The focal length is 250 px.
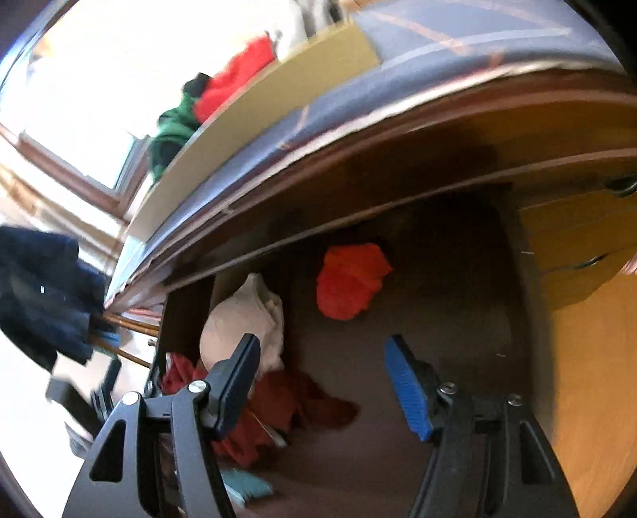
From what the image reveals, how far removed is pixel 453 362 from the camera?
0.501 feet

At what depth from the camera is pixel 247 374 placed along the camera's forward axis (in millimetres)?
102

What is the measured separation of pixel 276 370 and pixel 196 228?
0.559ft

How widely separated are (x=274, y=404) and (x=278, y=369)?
3.9 cm

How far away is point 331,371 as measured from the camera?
0.213 metres

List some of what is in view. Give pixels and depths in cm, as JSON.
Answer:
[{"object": "crumpled orange-red garment", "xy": [350, 279], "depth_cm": 21.9}]

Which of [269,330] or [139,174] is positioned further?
[139,174]

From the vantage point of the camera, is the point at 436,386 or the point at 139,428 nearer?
the point at 139,428

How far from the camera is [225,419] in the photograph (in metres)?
0.068

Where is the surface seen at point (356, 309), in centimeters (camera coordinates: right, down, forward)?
(3.1, 3.1, 21.6)

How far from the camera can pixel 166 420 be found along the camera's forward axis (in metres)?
0.062

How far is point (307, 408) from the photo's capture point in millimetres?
210

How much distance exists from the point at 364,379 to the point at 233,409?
139 millimetres

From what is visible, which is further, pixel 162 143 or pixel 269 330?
pixel 269 330

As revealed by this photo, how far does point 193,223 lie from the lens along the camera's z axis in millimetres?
128

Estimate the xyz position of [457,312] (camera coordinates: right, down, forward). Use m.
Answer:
(0.102, 0.029, 0.164)

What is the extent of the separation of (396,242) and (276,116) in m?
0.152

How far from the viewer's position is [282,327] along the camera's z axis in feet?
0.849
